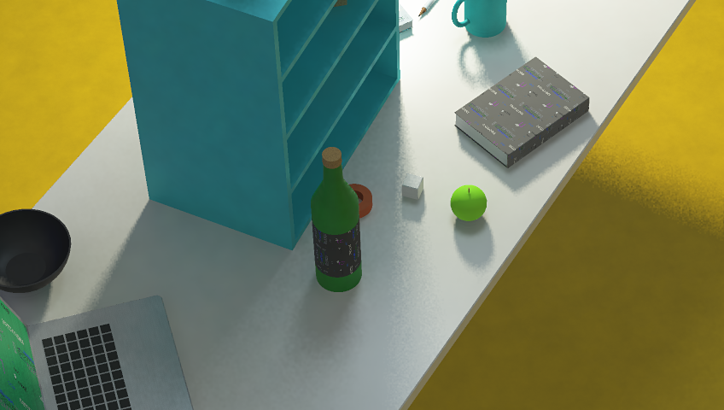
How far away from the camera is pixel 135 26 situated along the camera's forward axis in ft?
10.852

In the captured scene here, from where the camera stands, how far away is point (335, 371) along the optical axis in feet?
11.174

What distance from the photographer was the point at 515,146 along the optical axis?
143.81 inches

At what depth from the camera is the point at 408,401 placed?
11.086ft

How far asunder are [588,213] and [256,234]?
1126 mm

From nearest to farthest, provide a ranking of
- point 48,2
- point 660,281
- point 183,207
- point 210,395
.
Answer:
point 210,395 → point 183,207 → point 660,281 → point 48,2

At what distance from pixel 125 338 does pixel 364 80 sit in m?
0.676

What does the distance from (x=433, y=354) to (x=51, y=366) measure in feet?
1.997

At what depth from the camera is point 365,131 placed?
12.217 ft

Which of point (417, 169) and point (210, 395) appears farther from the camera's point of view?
point (417, 169)

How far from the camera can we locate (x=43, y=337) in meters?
3.450

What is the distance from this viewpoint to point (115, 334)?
3451 millimetres

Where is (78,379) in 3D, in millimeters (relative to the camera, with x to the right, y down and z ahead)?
(-450, 277, 3396)

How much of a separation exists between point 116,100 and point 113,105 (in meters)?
0.016

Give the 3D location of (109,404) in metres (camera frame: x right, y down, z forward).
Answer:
(-0.396, 0.313, 3.363)

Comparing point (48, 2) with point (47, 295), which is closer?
point (47, 295)

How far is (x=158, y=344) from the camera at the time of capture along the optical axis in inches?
135.24
